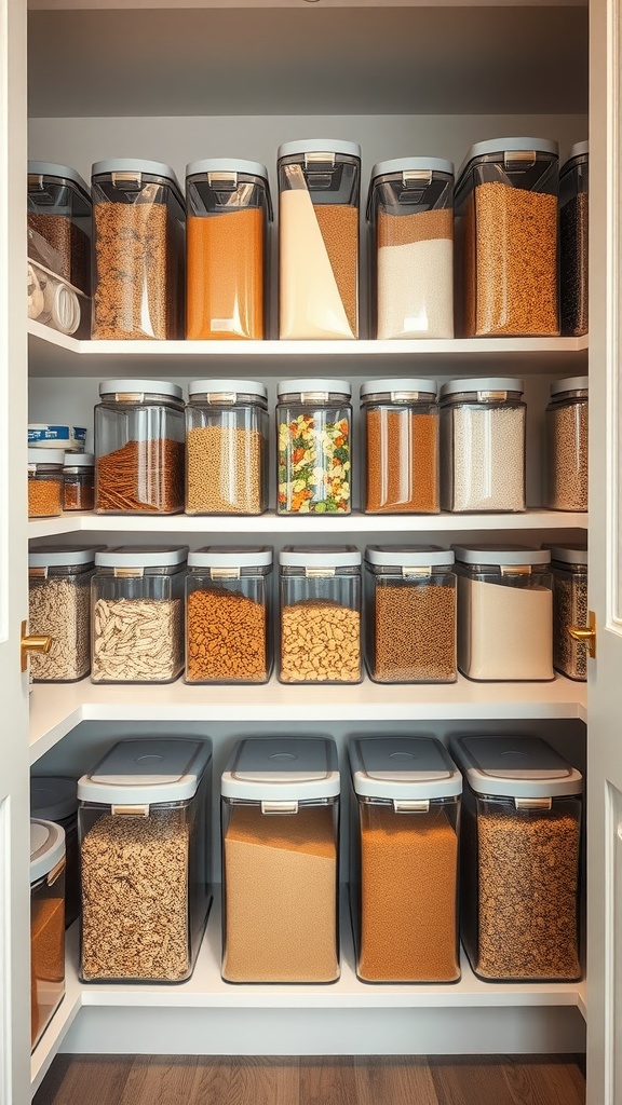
The square storage container at (519, 860) is approximately 16 cm in width.
The airtight storage container at (280, 861) is approximately 16 cm in width.
The span of the clear plastic container at (404, 859) along its longest direction is 33 cm.
The true length of the square storage container at (519, 860), not its pixel size, is 33 cm.
The physical width of the clear plastic container at (404, 859) comes out to 14 cm.
The actual length of the airtight storage container at (280, 861) is close to 33 cm.
